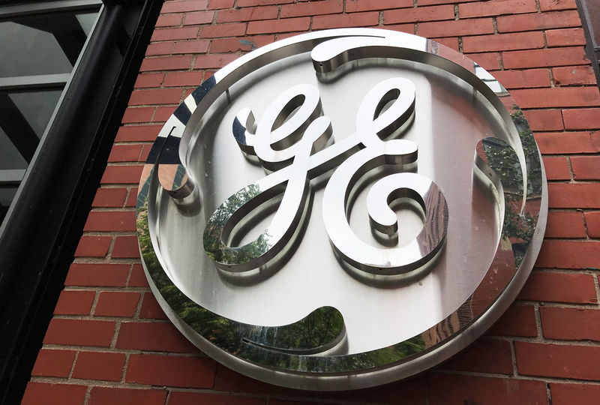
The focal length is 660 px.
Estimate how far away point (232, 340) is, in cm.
142.2
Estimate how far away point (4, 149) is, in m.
2.26
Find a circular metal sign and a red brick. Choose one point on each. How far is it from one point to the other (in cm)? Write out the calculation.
Circular metal sign: at (340, 208), depth: about 151.7 cm
Red brick: at (171, 370), depth: about 153.6 cm
Offset in the image plane: about 54.5 cm
Depth offset = 153.6 - 151.7 = 1.9 cm
Total distance = sqrt(offset in the image plane^2 + depth offset^2) = sqrt(54.5^2 + 1.9^2) = 54.5 cm
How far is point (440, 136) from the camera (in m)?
1.63
